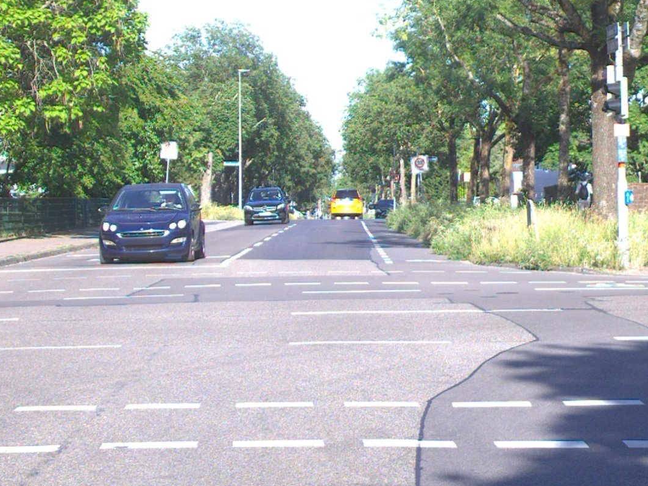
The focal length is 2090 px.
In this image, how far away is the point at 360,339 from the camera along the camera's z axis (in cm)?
1912

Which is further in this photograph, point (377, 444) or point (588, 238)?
point (588, 238)

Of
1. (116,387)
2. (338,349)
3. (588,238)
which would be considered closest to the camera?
(116,387)

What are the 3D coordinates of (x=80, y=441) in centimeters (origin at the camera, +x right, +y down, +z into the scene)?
(-137, 111, 1183)

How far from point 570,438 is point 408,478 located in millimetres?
1780

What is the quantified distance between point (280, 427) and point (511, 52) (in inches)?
2122

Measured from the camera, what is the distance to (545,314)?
2216cm

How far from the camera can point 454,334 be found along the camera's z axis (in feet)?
64.7

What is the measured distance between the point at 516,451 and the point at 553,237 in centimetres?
2359

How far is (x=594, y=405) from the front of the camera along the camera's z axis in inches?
526

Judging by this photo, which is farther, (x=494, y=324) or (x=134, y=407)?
(x=494, y=324)

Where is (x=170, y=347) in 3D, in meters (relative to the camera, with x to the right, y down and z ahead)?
(-1.36, 0.92, 18.48)

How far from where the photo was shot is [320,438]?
1179cm

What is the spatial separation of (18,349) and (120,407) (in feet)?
17.1

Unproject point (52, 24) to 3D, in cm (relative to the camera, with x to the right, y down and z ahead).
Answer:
(-707, -565, 5451)

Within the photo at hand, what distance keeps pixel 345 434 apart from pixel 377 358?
4851mm

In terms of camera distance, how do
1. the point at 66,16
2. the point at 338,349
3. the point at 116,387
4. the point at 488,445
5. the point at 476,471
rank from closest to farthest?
the point at 476,471
the point at 488,445
the point at 116,387
the point at 338,349
the point at 66,16

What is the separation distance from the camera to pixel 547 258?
33.7 metres

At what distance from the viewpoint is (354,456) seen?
11.1m

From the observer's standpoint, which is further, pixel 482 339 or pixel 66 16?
pixel 66 16

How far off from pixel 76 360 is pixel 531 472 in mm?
7154

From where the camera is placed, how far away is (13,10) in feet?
170

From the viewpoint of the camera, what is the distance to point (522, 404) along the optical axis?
13.5m
